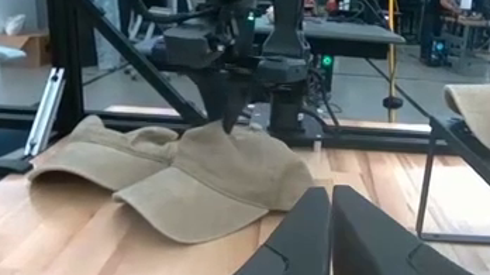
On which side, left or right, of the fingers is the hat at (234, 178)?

Left.

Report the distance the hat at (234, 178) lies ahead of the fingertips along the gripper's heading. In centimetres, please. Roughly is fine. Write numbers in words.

Thirty-nine centimetres.

